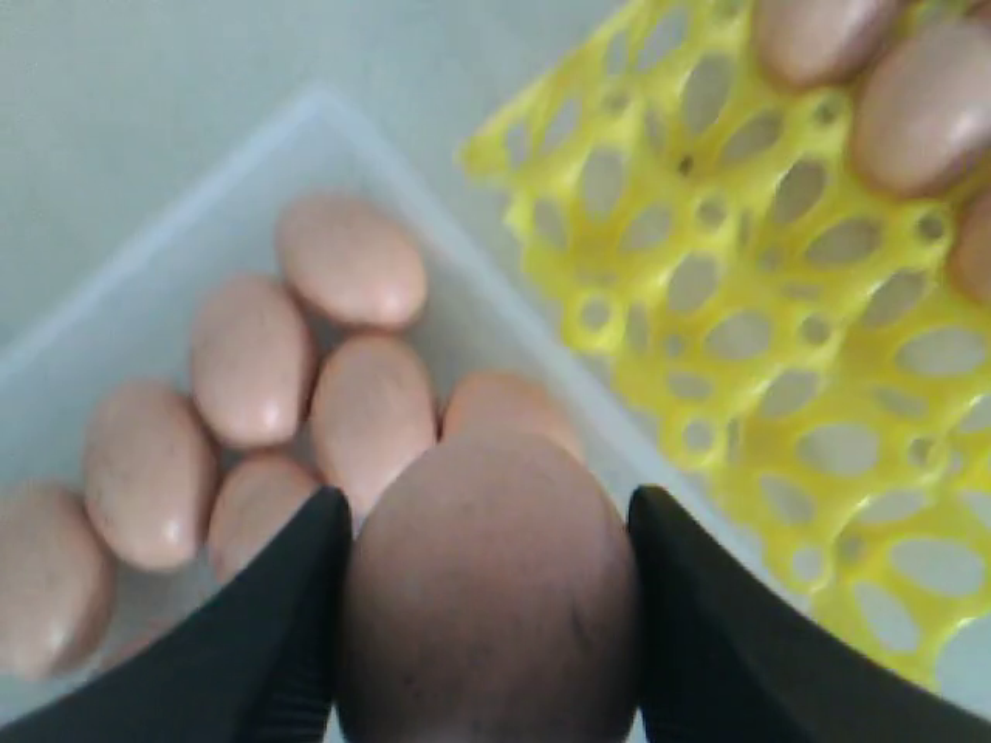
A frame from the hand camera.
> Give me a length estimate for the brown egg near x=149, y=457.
~59mm.
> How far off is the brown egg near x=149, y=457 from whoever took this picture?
~234mm.
